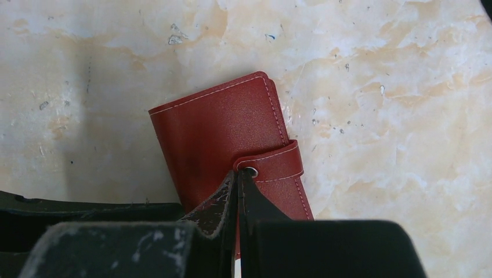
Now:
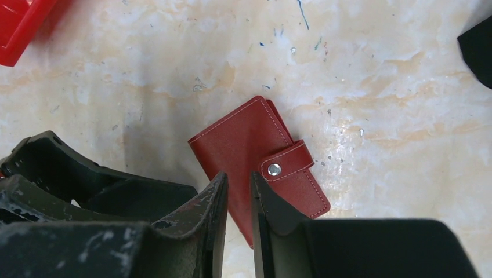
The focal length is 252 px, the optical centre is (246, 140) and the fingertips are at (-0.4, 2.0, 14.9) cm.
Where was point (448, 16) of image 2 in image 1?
out of view
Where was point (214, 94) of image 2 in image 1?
[200, 49]
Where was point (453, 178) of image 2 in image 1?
[469, 134]
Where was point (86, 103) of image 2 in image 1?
out of view
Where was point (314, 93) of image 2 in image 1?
[329, 44]
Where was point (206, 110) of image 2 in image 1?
[190, 72]
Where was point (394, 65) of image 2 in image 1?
[414, 7]
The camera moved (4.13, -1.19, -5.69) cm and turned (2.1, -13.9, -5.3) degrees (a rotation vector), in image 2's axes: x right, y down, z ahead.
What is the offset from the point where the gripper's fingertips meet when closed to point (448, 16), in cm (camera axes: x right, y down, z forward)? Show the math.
Match in image 1: out of view, so can't triangulate
Depth ≈ 18.3 cm
Right of the camera ≈ 14.9 cm
Down from the camera ≈ -9.2 cm
Offset = (right, down, depth) − fingertips = (14.9, -9.2, 18.3) − (-0.4, 2.0, 14.9) = (15.3, -11.2, 3.4) cm
Is that point where the fingertips would close? no
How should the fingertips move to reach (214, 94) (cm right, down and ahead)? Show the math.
Match in image 1: (200, 49)
Lens distortion: small
Without the rotation = (200, 49) rotated by (-2.1, 13.9, 5.3) degrees = (270, 59)
Shift in x = 270 − 214 = 56 px
Pixels from centre = 270 − 246 = 24 px
Depth = (focal length × move right − pixels from centre × move ahead) / shift = (252 × 4.13 − 24 × (-5.69)) / 56 = (1040.76 − (-136.56)) / 56 = 1177.32 / 56 = 21.0 cm
Right of the camera = (x − centre x) × depth / focal length = (214 − 246) × 21.0 / 252 = -2.7 cm
Down from the camera = (y − centre y) × depth / focal length = (94 − 140) × 21.0 / 252 = -3.8 cm
Offset = (right, down, depth) − fingertips = (-2.7, -3.8, 21.0) − (-0.4, 2.0, 14.9) = (-2.3, -5.8, 6.1) cm
Is that point where the fingertips would close? no
